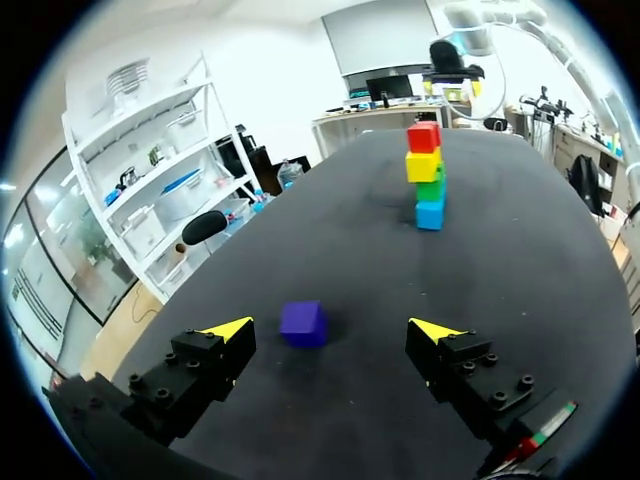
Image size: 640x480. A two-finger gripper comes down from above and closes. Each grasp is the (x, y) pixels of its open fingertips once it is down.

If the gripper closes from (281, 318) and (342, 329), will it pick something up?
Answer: Yes

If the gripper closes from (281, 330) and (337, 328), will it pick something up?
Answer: Yes

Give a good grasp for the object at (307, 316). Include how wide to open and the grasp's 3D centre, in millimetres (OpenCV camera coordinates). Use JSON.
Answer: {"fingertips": [[297, 364], [318, 300]], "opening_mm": 67, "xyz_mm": [-18, 75, 174]}

